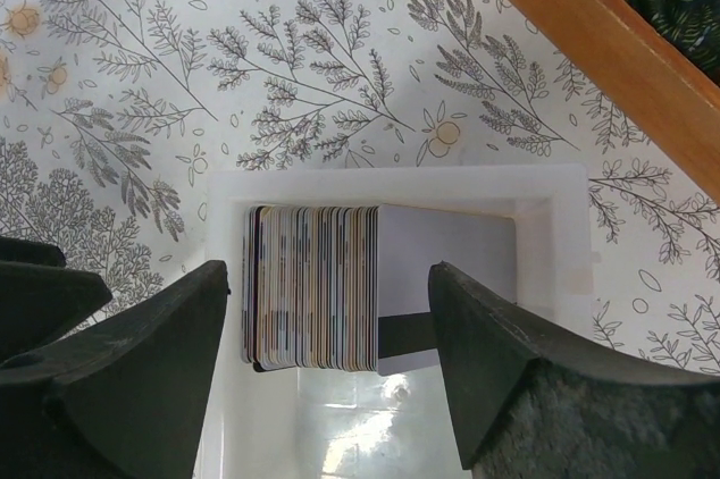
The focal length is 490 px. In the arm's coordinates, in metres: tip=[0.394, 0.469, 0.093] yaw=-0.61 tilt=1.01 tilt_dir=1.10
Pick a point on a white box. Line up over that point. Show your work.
White box: at (534, 194)
Where the gripper would land: (334, 272)
Gap right in the image ~ 0.061 m
Gap up in the image ~ 0.022 m
Image right, in the arm's axes = (cos(yaw), sin(yaw)) = (cos(-0.61), sin(-0.61)) = (0.820, -0.573)
Image up, in the arm's axes = (-sin(yaw), cos(yaw)) = (0.573, 0.820)
Move = gap right * image right + gap up * image up = 0.061 * (0.820, -0.573) + 0.022 * (0.573, 0.820) = (0.063, -0.017) m
New position = tip + move = (0.394, 0.469) + (0.063, -0.017) = (0.457, 0.452) m
Length of the move = sqrt(0.063**2 + (-0.017)**2) = 0.065 m
Lined up before moving (within 0.02 m)? 0.065 >= 0.02, so no
